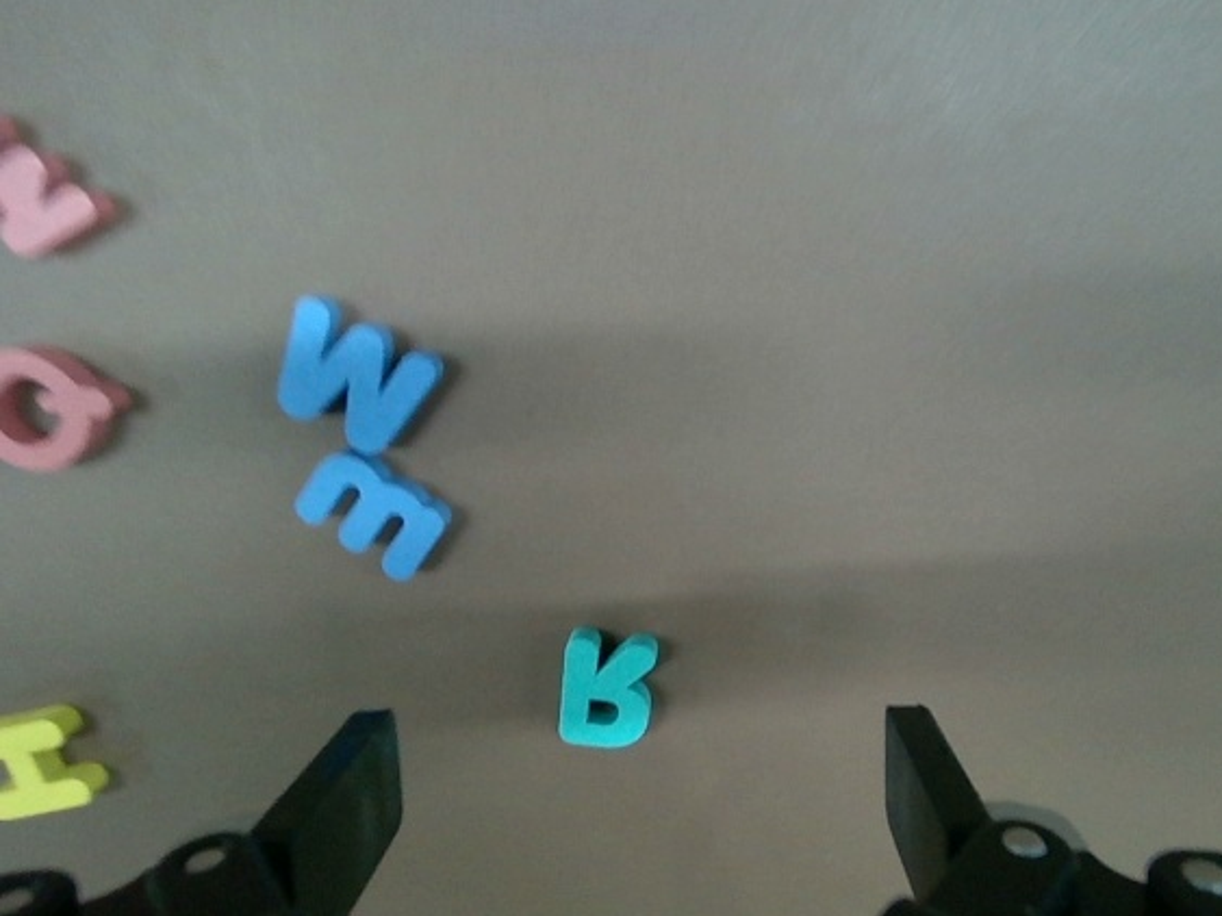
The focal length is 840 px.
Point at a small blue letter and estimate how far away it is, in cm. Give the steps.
Location: (604, 704)
Edge pixels: (563, 684), (650, 694)
Apparent size = sqrt((650 - 563)^2 + (694 - 684)^2) = 88 px
Physical size ≈ 2.5 cm
Depth = focal length * physical size / apparent size = 840 * 2.5 / 88 = 23.9 cm
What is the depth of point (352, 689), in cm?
24.8
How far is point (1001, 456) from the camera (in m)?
0.227
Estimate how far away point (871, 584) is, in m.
0.237
